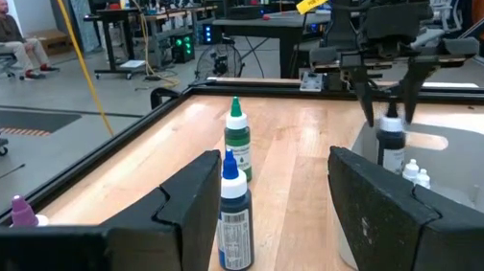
Looking at the green bottle at [237, 127] and the blue bottle at [235, 222], the one lying closer to the gripper's fingertips is the blue bottle.
In this shot, the vertical image direction of the green bottle at [237, 127] with respect to the pink cap at [22, 213] is up.
Horizontal move in the image needed to bring the pink cap at [22, 213] to the green bottle at [237, 127]: right.
Pushing the green bottle at [237, 127] to the pink cap at [22, 213] moves it, in depth from the camera, closer
